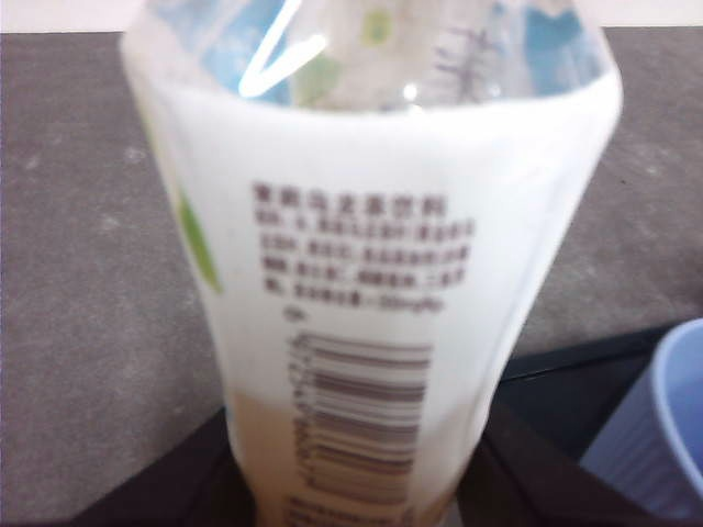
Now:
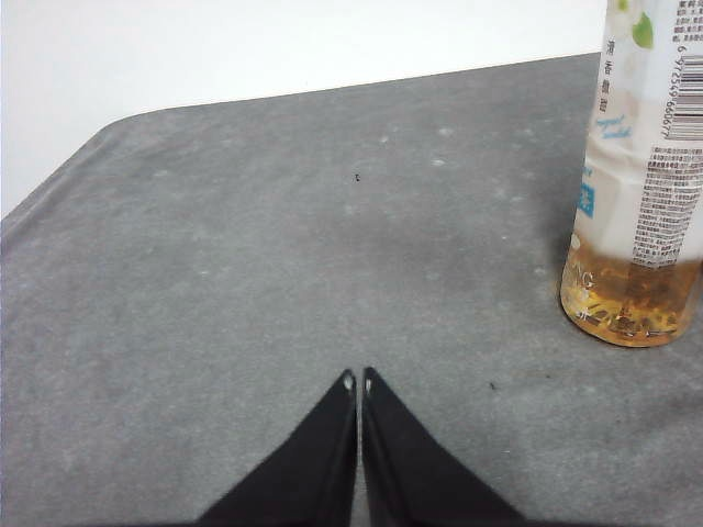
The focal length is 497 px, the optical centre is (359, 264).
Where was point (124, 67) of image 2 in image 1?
out of view
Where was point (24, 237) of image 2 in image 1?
out of view
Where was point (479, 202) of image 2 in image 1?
[155, 320]
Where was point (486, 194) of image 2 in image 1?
[169, 302]
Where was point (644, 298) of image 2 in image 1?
out of view
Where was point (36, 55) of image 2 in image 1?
out of view
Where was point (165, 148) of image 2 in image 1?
out of view
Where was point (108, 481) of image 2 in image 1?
out of view
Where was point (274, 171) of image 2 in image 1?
out of view
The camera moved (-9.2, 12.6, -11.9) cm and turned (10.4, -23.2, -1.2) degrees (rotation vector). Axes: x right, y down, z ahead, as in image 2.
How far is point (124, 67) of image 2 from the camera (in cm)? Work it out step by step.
Same point in image 1: out of view, so can't triangulate
Estimated depth ~ 64.6 cm
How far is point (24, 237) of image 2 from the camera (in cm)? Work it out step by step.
Same point in image 1: out of view, so can't triangulate
Estimated depth ~ 44.2 cm
